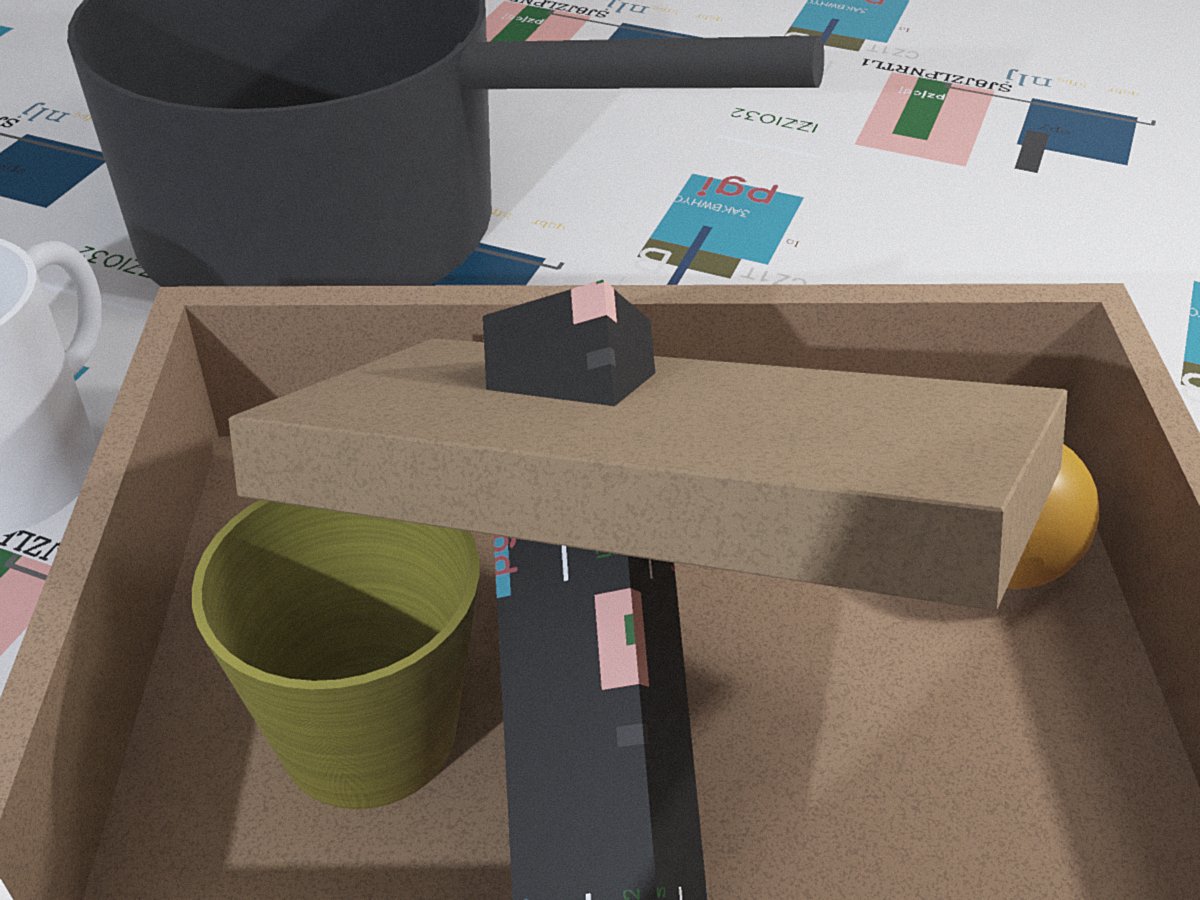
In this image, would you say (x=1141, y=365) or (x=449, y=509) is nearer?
(x=449, y=509)

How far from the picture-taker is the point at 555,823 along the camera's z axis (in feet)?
1.268

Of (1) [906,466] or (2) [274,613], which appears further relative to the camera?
(2) [274,613]

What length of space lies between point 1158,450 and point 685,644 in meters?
0.189

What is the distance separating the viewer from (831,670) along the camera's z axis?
0.493 metres

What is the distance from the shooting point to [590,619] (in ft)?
1.311

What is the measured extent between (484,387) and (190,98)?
0.395 meters

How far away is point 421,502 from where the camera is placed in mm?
395

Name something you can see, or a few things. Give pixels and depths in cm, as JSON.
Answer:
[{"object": "mug", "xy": [42, 386], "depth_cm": 52.4}, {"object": "pot", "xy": [348, 157], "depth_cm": 59.8}]

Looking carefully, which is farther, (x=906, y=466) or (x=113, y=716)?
(x=113, y=716)

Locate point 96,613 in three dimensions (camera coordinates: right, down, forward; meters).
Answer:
(-0.167, 0.054, 0.438)

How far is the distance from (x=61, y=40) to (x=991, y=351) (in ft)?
2.127

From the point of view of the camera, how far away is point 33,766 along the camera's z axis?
387 millimetres

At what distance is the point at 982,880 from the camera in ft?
1.414

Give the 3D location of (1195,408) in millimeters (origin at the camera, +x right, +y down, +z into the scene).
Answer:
(273, -19, 607)

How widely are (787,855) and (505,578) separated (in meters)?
0.133

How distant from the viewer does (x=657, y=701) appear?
0.396 metres

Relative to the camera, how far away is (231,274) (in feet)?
2.083
